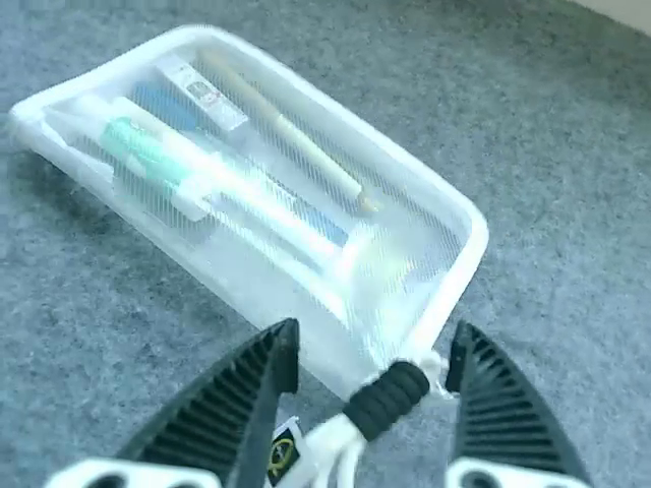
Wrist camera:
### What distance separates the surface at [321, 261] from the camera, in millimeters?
227

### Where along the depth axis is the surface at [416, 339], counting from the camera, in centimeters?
19.8

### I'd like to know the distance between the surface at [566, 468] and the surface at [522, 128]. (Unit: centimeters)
26.9

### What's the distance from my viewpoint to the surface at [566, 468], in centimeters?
7.6

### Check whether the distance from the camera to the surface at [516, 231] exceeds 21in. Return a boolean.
False

